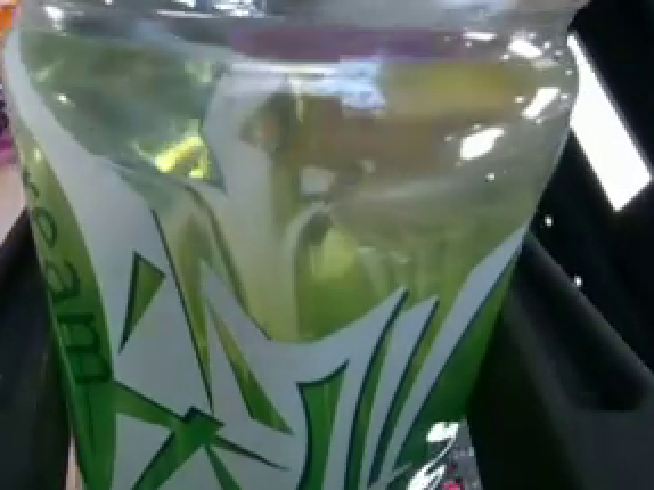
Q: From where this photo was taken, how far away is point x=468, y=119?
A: 7.4 cm.
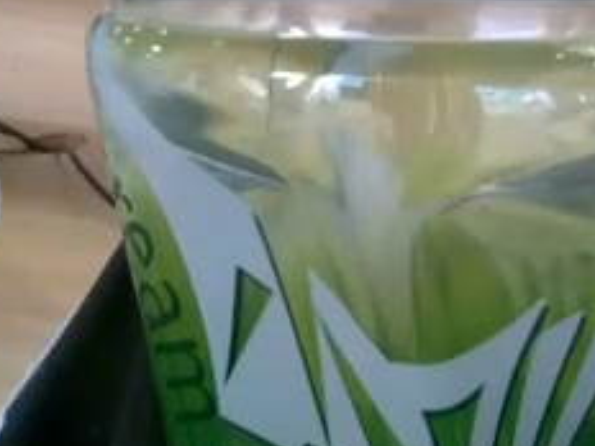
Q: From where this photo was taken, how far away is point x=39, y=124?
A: 72.3 cm.
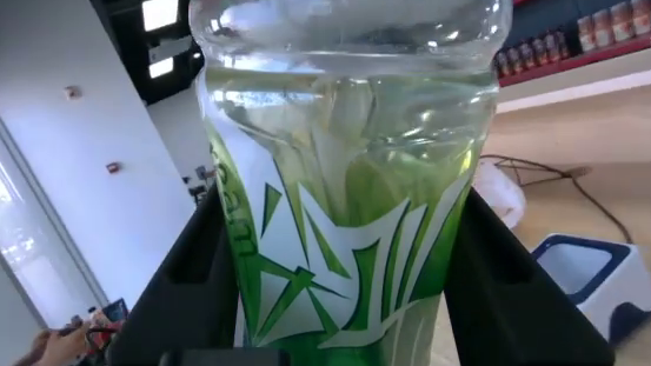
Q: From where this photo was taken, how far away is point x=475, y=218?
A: 10.0 cm.
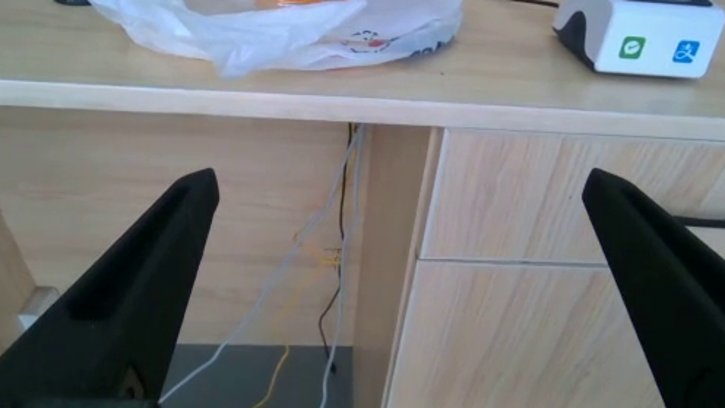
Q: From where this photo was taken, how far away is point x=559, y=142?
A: 35.3 cm.
